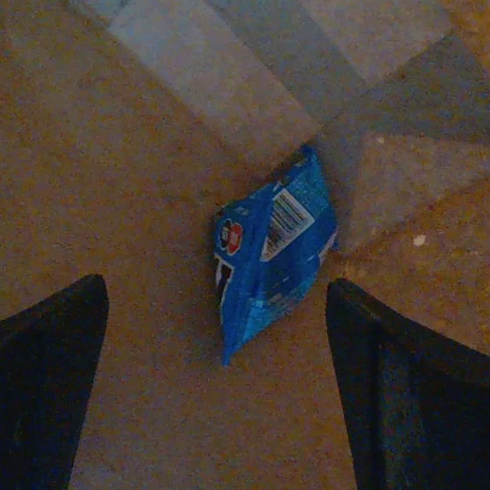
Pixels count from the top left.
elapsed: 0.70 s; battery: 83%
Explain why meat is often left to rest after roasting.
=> Resting lets the juices redistribute, so less liquid runs out when the meat is cut.
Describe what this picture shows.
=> A crumpled blue packet with a barcode lies on a dim brownish surface between two dark gripper fingers, with pale bands of light or pattern near the top.
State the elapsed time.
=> The elapsed time is 0.70 s.
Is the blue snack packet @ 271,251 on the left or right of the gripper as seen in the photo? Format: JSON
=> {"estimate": "right"}
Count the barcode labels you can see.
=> Just one.
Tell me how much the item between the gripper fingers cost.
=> Can't tell from the photo.
